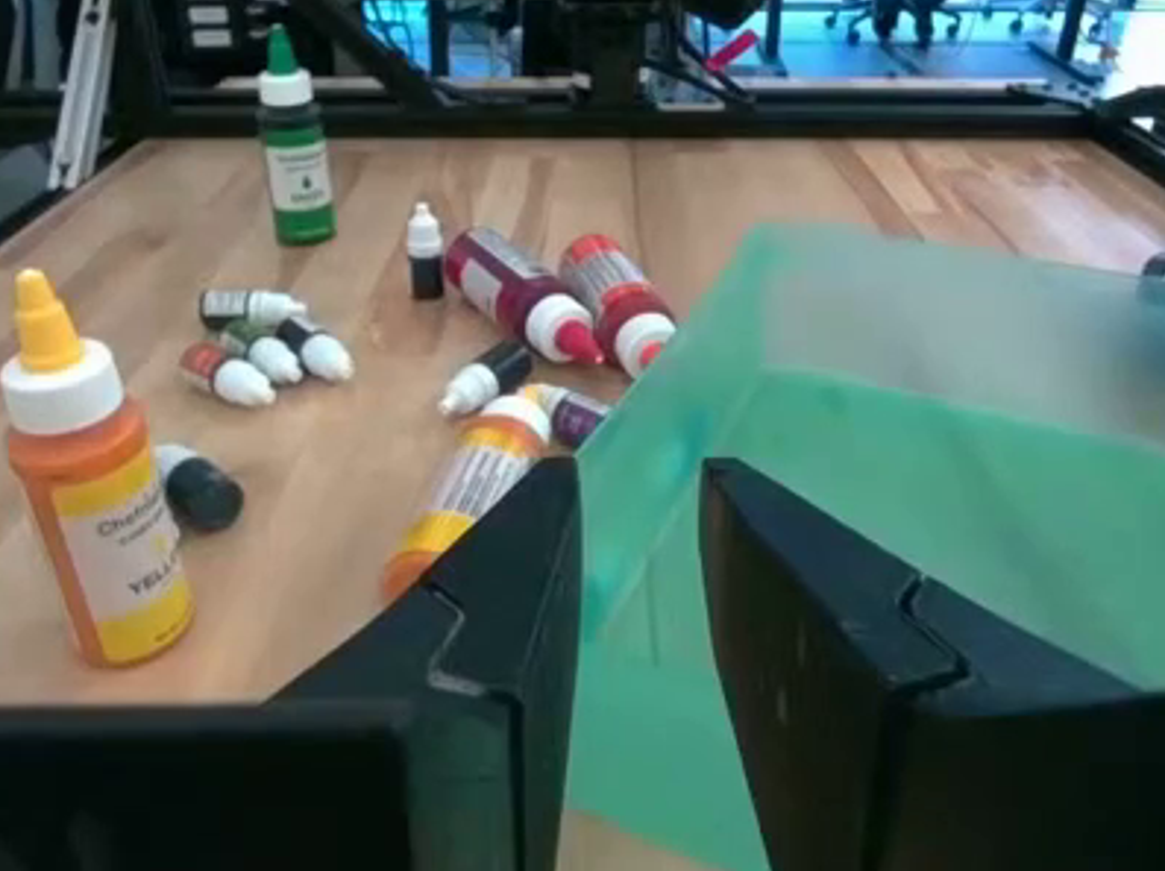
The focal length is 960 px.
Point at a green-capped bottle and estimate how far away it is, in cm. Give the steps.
Position in the image: (289, 112)
Edges: (277, 27), (307, 242)
Span in the image = sqrt((307 - 277)^2 + (242 - 27)^2) = 217 px
True span: about 11.8 cm
Distance from the camera = focal length * true span / span in the image = 960 * 11.8 / 217 = 52.2 cm
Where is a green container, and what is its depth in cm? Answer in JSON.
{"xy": [1037, 414], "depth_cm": 38.3}
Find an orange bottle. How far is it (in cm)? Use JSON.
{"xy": [80, 426], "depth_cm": 24.2}
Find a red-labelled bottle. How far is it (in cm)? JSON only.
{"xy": [503, 280], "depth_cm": 44.0}
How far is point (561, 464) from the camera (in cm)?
10.7
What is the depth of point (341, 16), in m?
0.67
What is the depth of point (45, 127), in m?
0.74
